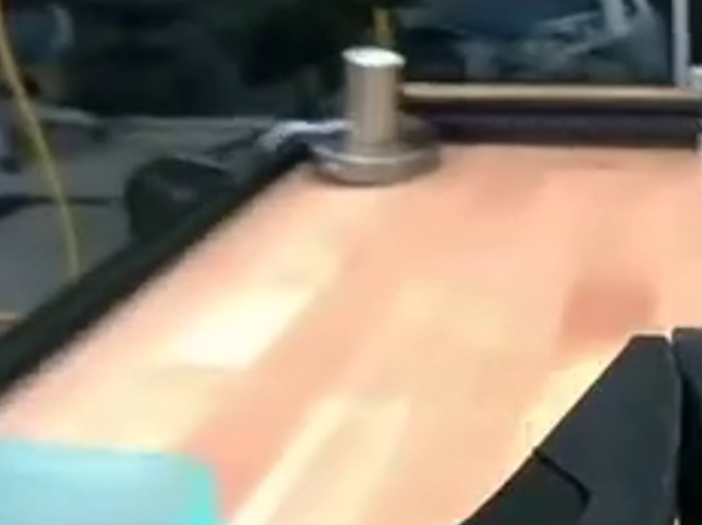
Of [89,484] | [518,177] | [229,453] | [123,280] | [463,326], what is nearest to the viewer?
[89,484]

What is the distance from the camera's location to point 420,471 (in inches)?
15.95

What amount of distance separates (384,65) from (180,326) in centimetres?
26.9

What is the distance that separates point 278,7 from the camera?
211.3cm

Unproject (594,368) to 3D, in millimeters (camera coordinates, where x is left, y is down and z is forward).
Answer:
(-114, 51, 456)

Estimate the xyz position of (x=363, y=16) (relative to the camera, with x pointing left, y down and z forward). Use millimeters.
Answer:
(-32, -552, 2228)

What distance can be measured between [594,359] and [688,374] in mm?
387

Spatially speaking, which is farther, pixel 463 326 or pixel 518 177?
pixel 518 177

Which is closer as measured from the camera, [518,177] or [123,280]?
[123,280]

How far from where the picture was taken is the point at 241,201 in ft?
2.333

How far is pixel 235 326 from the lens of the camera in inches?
21.51

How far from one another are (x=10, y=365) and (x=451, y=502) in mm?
233

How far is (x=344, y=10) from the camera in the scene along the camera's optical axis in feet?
7.222

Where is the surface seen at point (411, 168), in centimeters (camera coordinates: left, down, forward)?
(-4.7, -6.9, 73.1)

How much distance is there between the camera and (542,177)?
2.302ft

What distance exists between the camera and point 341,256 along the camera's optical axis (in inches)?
24.26

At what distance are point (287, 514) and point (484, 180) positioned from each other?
37.1cm

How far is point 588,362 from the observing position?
0.462m

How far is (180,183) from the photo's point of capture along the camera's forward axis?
0.709m

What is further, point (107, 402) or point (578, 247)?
point (578, 247)

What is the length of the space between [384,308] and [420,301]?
0.78 inches

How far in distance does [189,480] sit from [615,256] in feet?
1.069

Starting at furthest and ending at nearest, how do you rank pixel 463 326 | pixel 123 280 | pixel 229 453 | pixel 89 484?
pixel 123 280 → pixel 463 326 → pixel 229 453 → pixel 89 484
